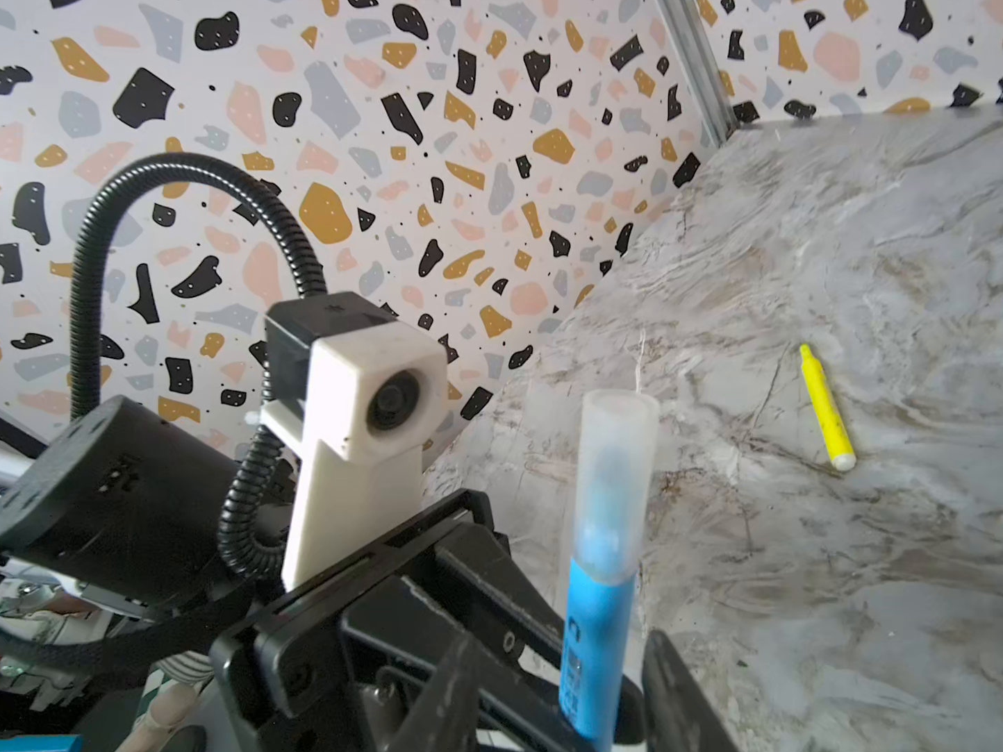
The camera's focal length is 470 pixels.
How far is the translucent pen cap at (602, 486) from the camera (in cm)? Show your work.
Real size ≈ 1.5 cm
Opposite edges: (576, 484), (648, 490)
Apparent size = √((648 - 576)² + (490 - 484)²) = 72 px
Distance from the camera = focal length × real size / apparent size = 470 × 1.5 / 72 = 9.8 cm
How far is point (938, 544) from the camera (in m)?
0.287
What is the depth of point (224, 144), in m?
0.520
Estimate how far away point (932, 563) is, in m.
0.284
